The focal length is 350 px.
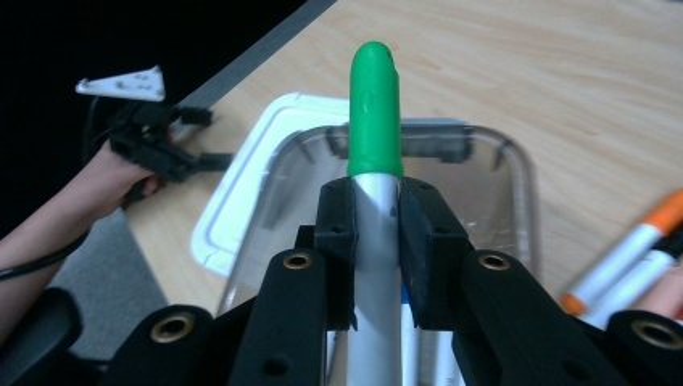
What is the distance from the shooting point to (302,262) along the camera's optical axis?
0.242ft

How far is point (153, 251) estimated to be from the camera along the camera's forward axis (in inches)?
16.22

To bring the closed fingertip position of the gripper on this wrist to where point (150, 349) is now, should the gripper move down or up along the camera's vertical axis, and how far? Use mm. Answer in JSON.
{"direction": "down", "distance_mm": 17}

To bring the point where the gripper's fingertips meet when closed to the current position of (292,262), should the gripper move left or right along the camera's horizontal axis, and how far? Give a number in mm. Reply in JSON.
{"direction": "left", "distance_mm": 19}

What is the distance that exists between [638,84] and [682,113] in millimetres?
45

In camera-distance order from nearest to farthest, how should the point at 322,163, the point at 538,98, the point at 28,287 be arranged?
1. the point at 322,163
2. the point at 538,98
3. the point at 28,287

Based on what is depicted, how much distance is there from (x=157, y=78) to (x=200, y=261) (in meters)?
0.205

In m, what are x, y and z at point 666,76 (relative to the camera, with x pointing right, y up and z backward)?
(0.308, 0.110, -0.330)

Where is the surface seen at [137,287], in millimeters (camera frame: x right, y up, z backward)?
(-697, -325, -1194)

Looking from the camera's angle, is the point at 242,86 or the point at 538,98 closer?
the point at 538,98

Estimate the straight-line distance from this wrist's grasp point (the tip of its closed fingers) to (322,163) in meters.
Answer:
0.157

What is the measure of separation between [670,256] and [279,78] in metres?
0.459

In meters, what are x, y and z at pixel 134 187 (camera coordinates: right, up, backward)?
(-0.257, 0.006, -0.434)

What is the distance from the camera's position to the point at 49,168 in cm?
65.8

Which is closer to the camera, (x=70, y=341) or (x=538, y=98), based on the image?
(x=538, y=98)

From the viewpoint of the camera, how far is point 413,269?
8.5cm

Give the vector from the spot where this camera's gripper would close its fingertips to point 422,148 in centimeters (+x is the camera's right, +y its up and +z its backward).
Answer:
(4.6, 3.6, -12.3)

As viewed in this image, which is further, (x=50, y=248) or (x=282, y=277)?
(x=50, y=248)

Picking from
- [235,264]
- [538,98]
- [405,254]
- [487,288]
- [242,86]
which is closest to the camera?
[487,288]

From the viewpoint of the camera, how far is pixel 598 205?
293 millimetres

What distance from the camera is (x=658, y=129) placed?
30.9 cm

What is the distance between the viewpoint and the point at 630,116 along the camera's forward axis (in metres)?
0.322

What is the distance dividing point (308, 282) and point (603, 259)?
0.297m

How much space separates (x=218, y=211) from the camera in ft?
1.324

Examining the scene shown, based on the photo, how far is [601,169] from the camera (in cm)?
30.6

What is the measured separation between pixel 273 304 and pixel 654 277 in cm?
30.2

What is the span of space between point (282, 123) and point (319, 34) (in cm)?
17.3
